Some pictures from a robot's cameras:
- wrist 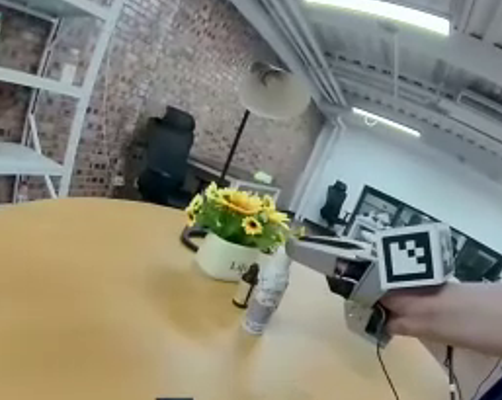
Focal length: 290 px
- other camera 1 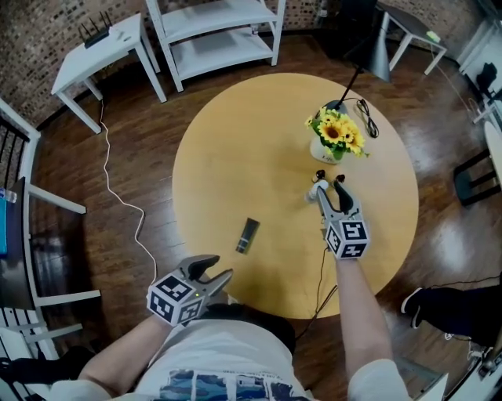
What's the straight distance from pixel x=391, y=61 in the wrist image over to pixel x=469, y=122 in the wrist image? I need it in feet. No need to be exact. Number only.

4

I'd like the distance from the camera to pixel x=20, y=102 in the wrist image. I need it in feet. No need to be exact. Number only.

6

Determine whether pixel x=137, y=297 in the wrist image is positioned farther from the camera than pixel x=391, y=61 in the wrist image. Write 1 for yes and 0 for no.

0

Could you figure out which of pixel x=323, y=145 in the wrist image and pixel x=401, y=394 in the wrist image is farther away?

pixel x=323, y=145 in the wrist image

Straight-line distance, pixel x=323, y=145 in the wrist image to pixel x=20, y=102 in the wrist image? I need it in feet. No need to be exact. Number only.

18

